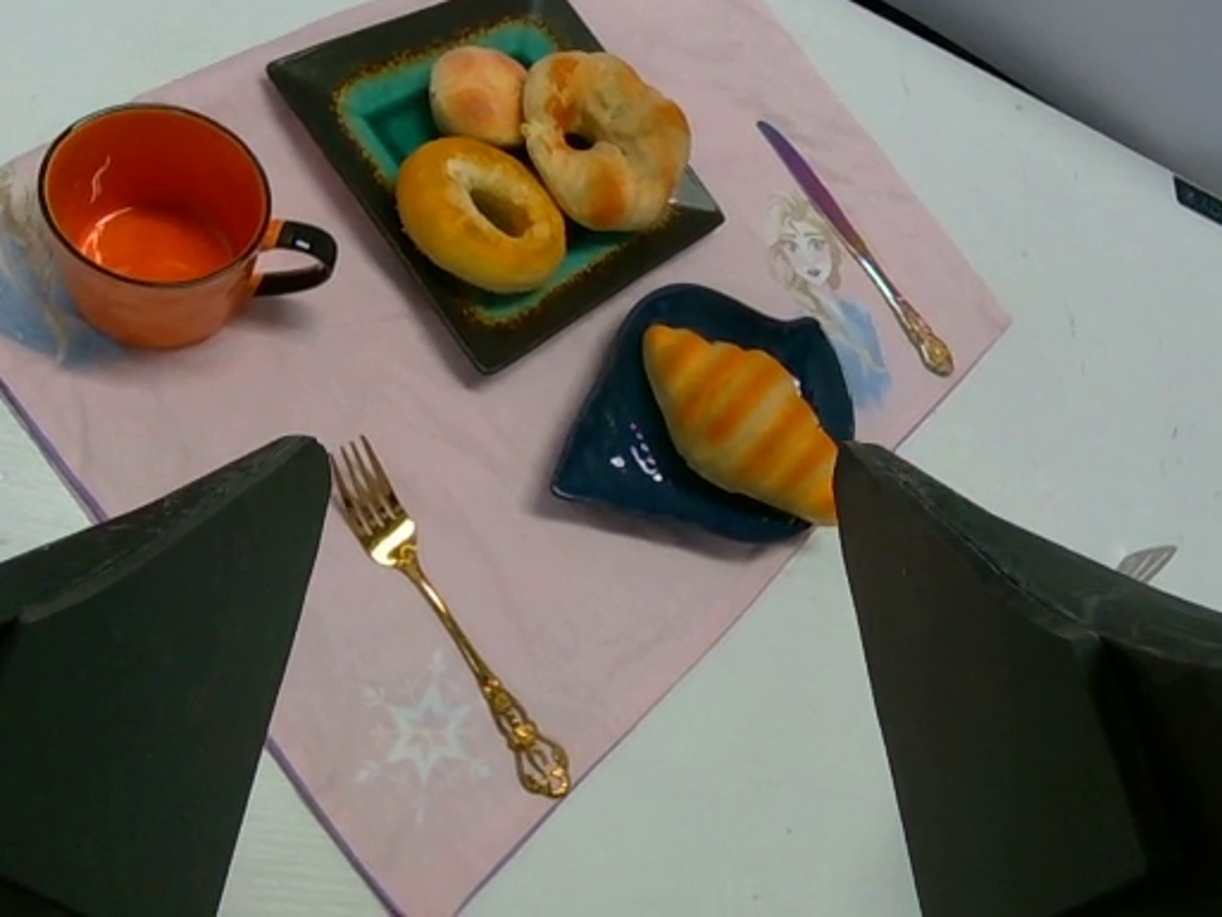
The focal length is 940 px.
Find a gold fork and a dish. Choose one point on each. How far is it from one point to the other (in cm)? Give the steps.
Gold fork: pixel (439, 610), depth ≈ 46.1 cm
Dish: pixel (625, 460), depth ≈ 50.7 cm
Gap in the image plane ≈ 11.5 cm
Depth gap = 50.7 - 46.1 = 4.6 cm
Straight-line distance = √(gap in the image plane² + depth gap²) = √(11.5² + 4.6²) = 12.4 cm
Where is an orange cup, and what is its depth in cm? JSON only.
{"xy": [153, 220], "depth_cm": 45.7}
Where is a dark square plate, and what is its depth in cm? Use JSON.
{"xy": [344, 72], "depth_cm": 51.9}
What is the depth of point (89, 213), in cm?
42.9
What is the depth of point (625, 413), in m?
0.518
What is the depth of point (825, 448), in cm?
52.5
